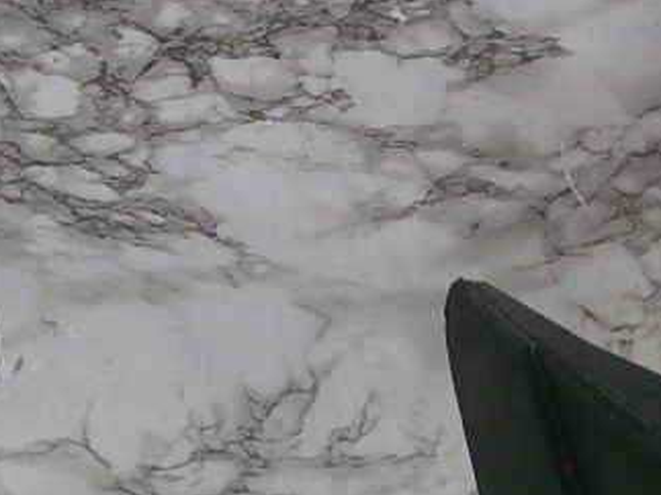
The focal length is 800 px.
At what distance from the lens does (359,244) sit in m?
0.356

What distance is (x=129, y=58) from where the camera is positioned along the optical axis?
13.90 inches

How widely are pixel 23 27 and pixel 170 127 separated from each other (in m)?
0.081

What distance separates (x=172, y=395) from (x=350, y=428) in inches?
2.89

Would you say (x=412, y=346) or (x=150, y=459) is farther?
(x=412, y=346)

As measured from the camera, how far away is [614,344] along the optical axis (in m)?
0.373

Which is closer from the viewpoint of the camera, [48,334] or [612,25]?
[48,334]

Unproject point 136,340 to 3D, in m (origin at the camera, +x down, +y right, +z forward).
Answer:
(0.037, -0.079, 0.320)

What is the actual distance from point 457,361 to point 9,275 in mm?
224

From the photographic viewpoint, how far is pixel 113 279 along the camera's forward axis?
1.064ft

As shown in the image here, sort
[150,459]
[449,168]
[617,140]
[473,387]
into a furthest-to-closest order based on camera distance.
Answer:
[617,140], [449,168], [150,459], [473,387]

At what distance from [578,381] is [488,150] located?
29.7cm

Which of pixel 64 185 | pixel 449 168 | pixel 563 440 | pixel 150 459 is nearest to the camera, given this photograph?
pixel 563 440

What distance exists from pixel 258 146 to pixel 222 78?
37 millimetres

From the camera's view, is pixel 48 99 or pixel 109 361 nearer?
pixel 109 361

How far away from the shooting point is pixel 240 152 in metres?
0.354

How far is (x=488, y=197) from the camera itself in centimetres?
37.8

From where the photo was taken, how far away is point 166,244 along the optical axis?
33.4cm

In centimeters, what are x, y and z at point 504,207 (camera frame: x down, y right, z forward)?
(-1.9, 8.0, 37.9)

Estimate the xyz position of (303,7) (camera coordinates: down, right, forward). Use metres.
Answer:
(-0.117, -0.013, 0.383)

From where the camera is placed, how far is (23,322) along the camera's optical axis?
31.1 centimetres

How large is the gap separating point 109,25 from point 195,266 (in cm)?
12.0

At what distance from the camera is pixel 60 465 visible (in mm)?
300
